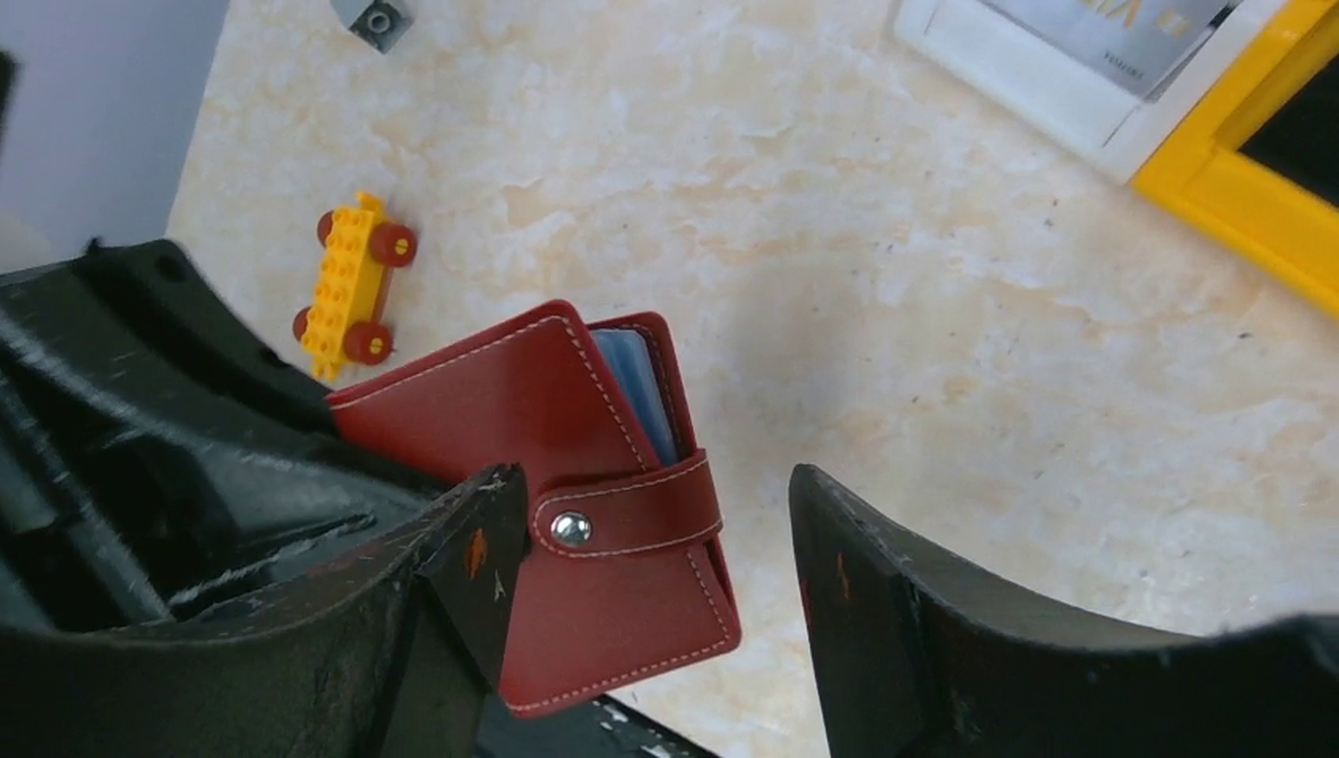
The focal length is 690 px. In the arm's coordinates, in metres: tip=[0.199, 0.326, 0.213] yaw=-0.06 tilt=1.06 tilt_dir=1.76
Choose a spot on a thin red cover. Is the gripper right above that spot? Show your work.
Thin red cover: pixel (509, 398)
Where the gripper would land: (677, 478)
Error right in the image ~ -0.032 m
Error up in the image ~ 0.017 m
Image right, in the arm's axes = (cos(yaw), sin(yaw)) = (cos(-0.06), sin(-0.06)) = (0.998, -0.060)
Image up, in the arm's axes = (-sin(yaw), cos(yaw)) = (0.060, 0.998)
Move = error right * image right + error up * image up = -0.032 * (0.998, -0.060) + 0.017 * (0.060, 0.998) = (-0.031, 0.019) m
New position = tip + move = (0.199, 0.326) + (-0.031, 0.019) = (0.168, 0.345) m
Length of the move = sqrt((-0.031)**2 + 0.019**2) = 0.036 m
Lined up (within 0.02 m)? 0.036 >= 0.02, so no
